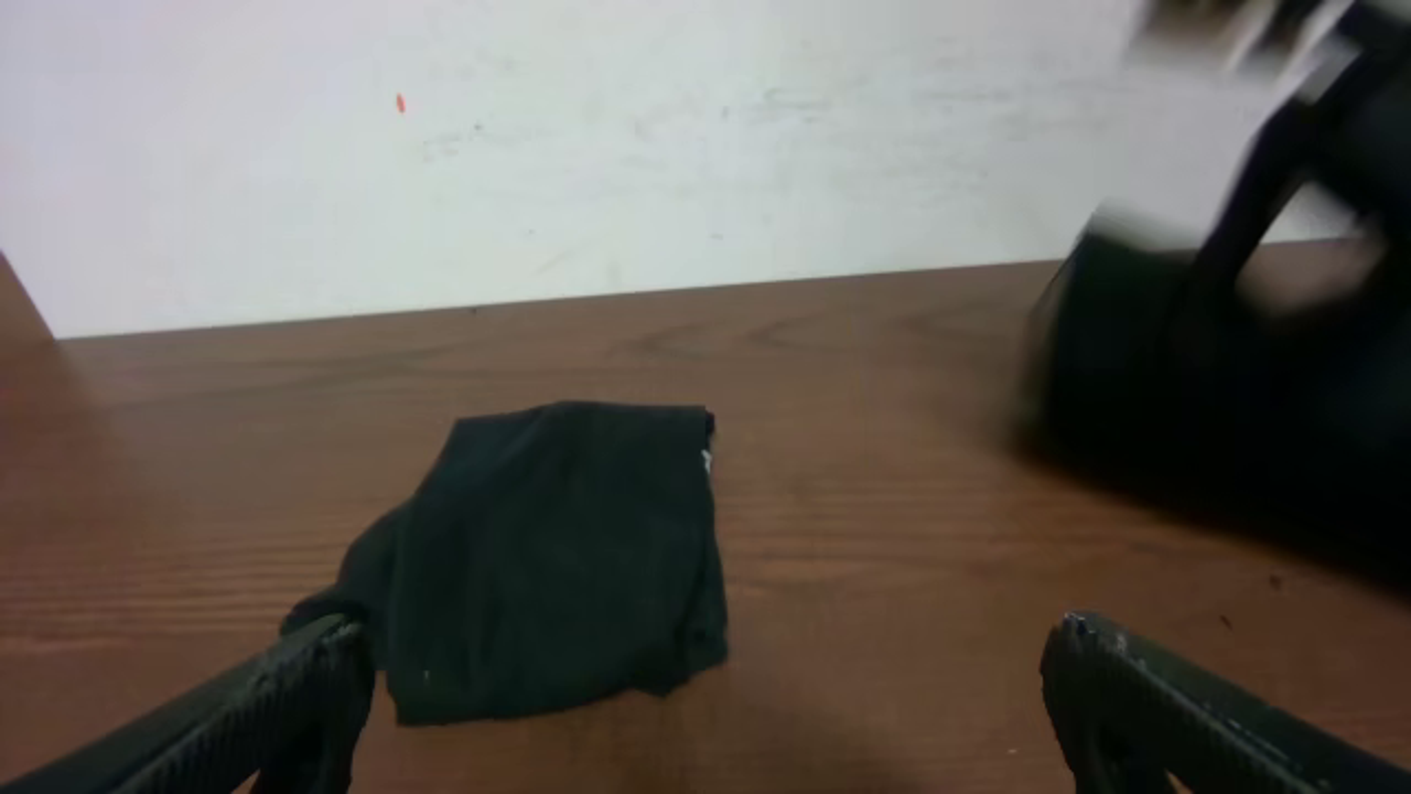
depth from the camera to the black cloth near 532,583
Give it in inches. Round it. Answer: 12 inches
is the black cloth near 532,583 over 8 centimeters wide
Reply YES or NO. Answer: YES
